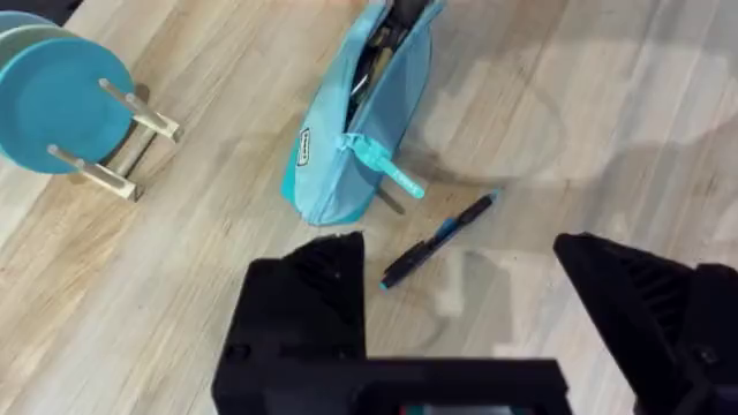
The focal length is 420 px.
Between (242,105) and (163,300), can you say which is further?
(242,105)

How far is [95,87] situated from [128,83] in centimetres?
3.0

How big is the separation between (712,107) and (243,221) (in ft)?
1.580

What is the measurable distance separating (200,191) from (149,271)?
84 millimetres

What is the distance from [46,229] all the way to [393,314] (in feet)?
1.072

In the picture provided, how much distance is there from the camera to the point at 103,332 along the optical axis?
0.367 meters

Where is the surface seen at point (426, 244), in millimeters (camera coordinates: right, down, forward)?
(55, 30, 385)

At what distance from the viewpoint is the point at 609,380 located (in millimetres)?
368

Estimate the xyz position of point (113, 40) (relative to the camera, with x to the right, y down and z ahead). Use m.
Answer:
(-0.257, -0.174, 0.427)

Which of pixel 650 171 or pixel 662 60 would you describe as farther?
pixel 662 60

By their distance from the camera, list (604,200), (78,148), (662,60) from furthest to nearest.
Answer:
1. (662,60)
2. (604,200)
3. (78,148)

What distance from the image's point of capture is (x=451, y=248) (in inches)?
15.33

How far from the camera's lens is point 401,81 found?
14.24 inches

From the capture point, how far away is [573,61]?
1.426 feet

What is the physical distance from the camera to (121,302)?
37.3 cm

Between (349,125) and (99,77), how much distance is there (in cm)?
21.6

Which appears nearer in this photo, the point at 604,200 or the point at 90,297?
the point at 90,297

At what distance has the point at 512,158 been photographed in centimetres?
41.0

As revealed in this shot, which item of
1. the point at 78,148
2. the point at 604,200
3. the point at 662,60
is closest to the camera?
the point at 78,148

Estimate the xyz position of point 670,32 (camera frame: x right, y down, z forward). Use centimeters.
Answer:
(32.3, -19.0, 44.5)

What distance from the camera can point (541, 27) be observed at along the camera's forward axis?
17.41 inches

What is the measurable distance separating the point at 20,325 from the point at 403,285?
338mm

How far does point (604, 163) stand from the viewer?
41.1 centimetres
